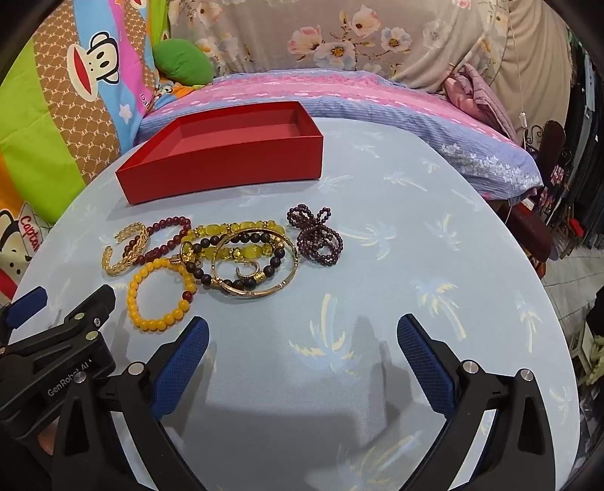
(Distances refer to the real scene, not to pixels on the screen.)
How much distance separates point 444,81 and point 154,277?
4.722ft

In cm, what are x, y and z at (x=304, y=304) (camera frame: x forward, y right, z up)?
(14.7, 0.1, -3.2)

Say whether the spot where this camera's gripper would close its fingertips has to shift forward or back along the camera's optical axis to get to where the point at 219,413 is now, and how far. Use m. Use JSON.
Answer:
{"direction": "back", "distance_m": 0.030}

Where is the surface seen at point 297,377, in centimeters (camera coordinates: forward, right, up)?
(11.6, -0.3, -6.8)

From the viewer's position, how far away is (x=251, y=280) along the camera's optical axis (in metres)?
0.155

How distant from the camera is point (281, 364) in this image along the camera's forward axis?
0.121 metres

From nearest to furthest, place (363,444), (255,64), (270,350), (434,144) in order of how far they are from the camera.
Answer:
(363,444)
(270,350)
(434,144)
(255,64)

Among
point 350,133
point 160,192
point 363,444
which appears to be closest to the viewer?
point 363,444

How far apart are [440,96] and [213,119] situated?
1.216 metres

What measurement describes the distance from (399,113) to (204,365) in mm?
601

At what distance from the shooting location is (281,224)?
0.655 feet

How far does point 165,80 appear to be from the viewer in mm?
632

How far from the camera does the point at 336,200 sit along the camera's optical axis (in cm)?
22.3

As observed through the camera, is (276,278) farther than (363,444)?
Yes

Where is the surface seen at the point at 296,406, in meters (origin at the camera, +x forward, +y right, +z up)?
(0.104, -0.003, -0.080)

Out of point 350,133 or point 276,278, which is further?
point 350,133

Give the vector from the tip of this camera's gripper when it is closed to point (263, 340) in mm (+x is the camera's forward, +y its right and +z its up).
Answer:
(1, -25, -15)

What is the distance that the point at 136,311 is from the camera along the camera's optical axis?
13.6cm

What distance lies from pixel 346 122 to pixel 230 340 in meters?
0.449

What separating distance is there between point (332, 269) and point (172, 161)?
7.55 inches

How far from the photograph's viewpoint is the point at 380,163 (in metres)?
0.285

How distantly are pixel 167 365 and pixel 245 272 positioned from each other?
101mm

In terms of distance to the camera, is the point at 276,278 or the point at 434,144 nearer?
the point at 276,278

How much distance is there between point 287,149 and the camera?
0.217 metres

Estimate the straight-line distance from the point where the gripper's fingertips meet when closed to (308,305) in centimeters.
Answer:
1.8

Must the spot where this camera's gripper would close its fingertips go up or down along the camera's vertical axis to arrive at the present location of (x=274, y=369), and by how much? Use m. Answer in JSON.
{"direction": "down", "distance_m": 0.028}

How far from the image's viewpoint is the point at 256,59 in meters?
0.897
